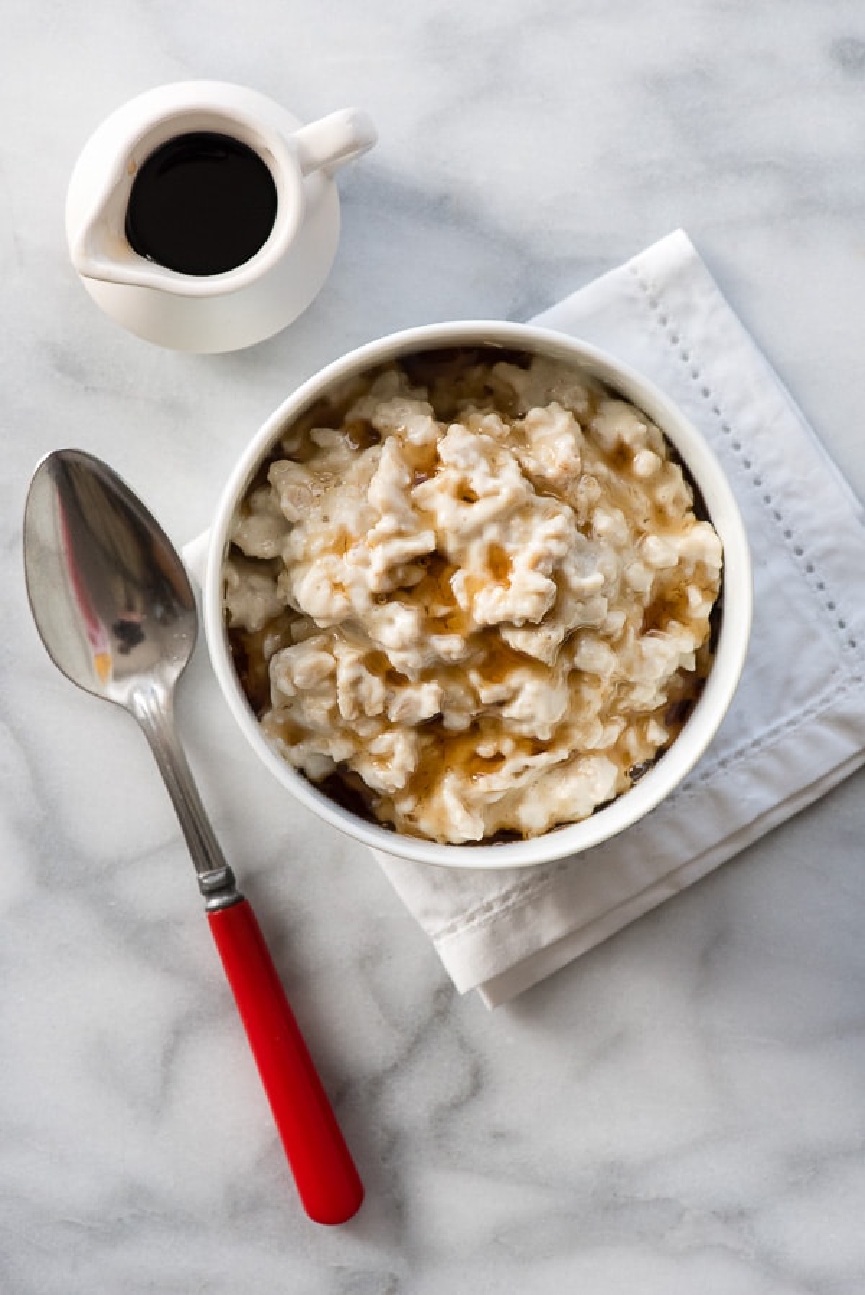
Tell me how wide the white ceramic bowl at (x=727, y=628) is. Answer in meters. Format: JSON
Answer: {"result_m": 0.121}
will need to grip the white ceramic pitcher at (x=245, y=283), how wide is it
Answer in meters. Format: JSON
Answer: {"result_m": 0.077}
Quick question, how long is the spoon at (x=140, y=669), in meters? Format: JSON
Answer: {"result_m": 0.206}
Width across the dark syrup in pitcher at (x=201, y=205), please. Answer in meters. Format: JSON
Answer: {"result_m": 0.037}
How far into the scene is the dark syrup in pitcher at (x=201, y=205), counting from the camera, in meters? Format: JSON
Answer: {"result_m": 0.447}
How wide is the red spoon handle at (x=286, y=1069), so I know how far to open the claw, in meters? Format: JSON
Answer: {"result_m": 0.014}
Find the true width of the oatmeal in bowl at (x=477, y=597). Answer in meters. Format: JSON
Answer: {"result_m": 0.119}
